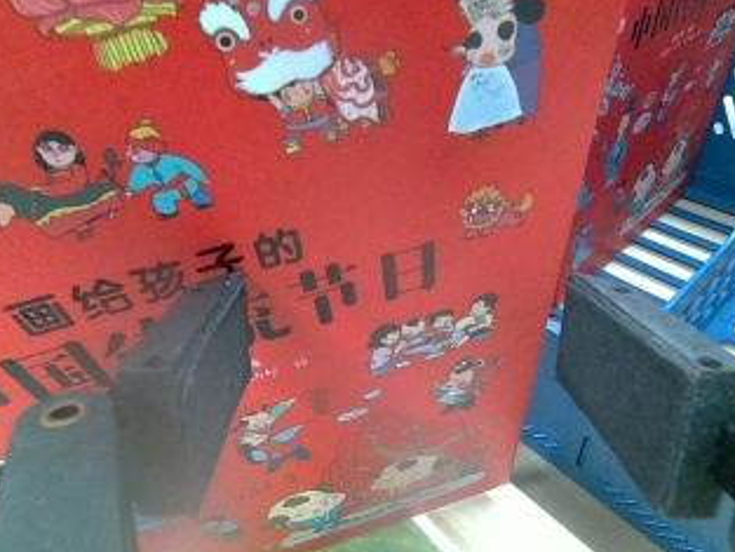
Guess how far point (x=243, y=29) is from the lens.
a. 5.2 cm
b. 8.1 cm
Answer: b.
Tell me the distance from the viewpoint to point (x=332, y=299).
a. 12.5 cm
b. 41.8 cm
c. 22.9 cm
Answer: a.
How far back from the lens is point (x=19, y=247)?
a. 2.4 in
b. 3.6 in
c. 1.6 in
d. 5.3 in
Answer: b.
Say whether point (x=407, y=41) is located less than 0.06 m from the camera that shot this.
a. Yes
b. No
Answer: b.
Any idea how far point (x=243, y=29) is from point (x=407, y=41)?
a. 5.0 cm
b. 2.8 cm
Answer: b.
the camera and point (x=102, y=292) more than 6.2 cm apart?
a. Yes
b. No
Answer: a.
